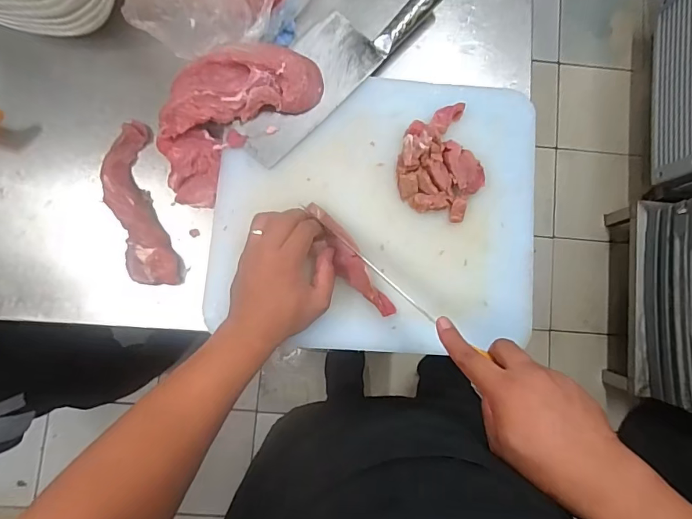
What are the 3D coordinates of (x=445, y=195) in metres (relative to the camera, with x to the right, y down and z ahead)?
(0.122, -0.078, 0.533)

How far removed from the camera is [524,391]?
1.144 feet

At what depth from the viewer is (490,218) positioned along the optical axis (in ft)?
1.80

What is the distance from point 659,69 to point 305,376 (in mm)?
1399

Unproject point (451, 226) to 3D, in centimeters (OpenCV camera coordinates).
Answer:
(13.2, -4.2, 54.6)

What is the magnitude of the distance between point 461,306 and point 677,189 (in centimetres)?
105.3

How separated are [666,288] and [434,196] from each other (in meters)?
0.96

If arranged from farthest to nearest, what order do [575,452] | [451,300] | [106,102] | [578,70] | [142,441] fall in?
1. [578,70]
2. [106,102]
3. [451,300]
4. [142,441]
5. [575,452]

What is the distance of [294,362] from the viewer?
1398 mm

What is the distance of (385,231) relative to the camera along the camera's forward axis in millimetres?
549

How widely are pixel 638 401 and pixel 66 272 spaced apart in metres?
1.49

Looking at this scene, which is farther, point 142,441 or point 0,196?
point 0,196

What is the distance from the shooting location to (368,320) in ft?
1.75

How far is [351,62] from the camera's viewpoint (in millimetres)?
563

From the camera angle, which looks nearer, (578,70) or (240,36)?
(240,36)

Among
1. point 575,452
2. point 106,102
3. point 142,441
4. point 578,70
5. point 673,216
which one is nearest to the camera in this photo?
point 575,452

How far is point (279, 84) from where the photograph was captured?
1.751 feet

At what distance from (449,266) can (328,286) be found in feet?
0.51

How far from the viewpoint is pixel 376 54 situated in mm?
563

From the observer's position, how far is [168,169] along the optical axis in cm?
58.7

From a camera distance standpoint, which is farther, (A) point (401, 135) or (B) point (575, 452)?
(A) point (401, 135)

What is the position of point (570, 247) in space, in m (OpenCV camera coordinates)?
(0.736, -0.042, 1.405)

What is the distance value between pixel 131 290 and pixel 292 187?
0.761 feet
